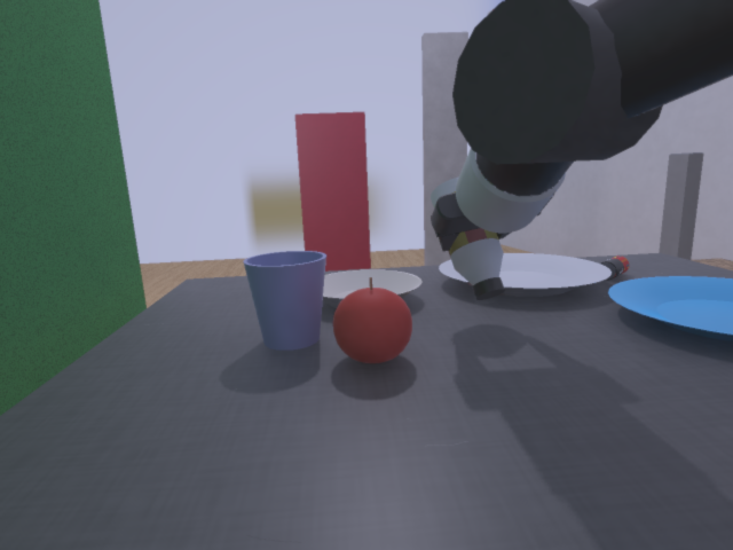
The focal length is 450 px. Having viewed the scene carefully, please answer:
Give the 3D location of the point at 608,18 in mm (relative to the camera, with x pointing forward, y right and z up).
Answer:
(231, 123, 130)

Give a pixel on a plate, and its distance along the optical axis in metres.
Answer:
(541, 274), 0.656 metres

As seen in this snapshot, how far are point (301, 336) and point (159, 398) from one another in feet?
0.427

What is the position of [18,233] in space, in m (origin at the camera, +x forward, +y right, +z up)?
(0.463, -0.354, 0.043)

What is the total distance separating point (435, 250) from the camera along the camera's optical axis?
6.459 ft

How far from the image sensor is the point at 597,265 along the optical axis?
61.9 centimetres

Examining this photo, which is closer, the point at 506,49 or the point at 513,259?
the point at 506,49

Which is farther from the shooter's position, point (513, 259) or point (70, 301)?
point (513, 259)

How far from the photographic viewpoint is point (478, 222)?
378 mm

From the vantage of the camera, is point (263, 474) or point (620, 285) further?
point (620, 285)

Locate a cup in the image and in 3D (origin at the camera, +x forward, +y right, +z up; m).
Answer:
(288,297), at (0.406, -0.070, -0.020)

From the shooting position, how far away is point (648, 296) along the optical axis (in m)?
0.512

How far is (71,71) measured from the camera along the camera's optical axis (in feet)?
1.887

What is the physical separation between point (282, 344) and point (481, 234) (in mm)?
223

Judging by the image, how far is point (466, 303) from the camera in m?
0.548

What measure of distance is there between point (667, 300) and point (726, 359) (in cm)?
15.3

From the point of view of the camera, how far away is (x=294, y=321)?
1.363ft

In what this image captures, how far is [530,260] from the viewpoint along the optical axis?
69.9cm

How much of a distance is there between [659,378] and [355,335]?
230 millimetres
